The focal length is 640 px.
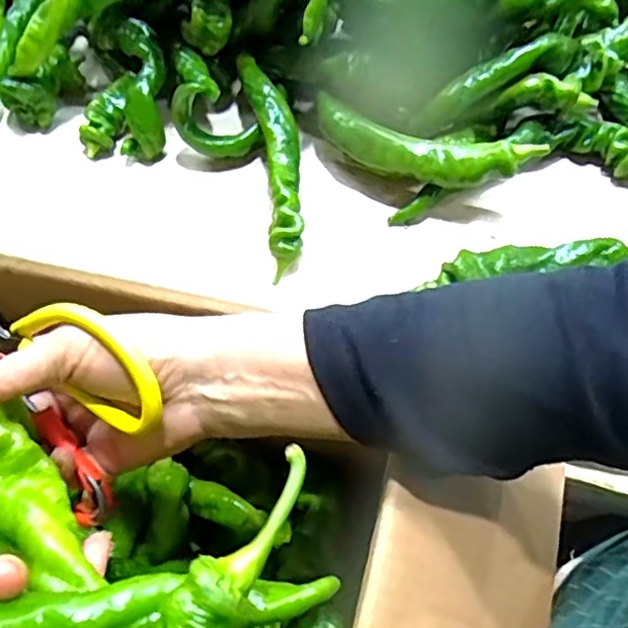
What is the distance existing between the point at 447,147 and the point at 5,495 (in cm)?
40.4

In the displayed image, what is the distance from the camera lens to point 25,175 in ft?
1.964

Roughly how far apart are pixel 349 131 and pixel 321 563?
0.347 metres

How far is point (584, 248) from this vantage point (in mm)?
497

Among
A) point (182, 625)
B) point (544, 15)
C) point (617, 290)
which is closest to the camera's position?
point (182, 625)

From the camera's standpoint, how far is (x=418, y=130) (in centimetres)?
58.3

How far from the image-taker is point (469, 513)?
13.09 inches

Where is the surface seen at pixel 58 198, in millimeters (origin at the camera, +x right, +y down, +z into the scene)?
(-235, -106, 587)

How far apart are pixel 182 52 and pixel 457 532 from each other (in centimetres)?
46.4

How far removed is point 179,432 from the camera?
0.305 metres

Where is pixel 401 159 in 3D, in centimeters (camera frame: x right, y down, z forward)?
(7.2, -12.7, 52.8)

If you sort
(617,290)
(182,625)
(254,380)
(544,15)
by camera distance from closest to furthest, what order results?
1. (182,625)
2. (617,290)
3. (254,380)
4. (544,15)

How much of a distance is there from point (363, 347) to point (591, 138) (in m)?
0.393

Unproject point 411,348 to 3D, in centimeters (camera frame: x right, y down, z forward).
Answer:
(4.3, 1.5, 28.3)

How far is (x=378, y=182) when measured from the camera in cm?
57.6

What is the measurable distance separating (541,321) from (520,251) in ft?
0.767

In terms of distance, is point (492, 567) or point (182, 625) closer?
point (182, 625)

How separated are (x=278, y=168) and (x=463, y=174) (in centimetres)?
15.3

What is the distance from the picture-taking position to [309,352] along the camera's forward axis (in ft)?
0.969

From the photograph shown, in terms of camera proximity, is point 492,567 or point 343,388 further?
point 492,567

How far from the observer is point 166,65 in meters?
0.588

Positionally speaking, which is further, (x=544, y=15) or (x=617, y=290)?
(x=544, y=15)

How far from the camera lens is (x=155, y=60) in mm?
568
